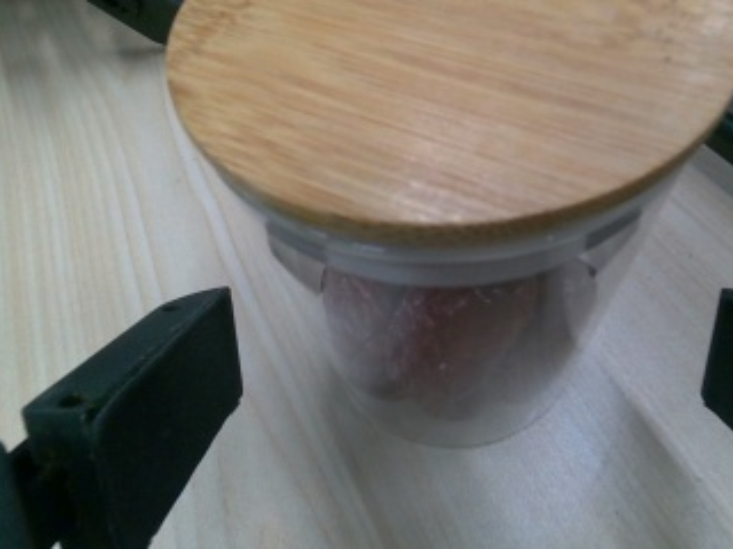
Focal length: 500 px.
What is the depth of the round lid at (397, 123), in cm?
4.8
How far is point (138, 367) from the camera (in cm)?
6.2
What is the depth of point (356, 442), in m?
0.118
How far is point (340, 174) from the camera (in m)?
0.045
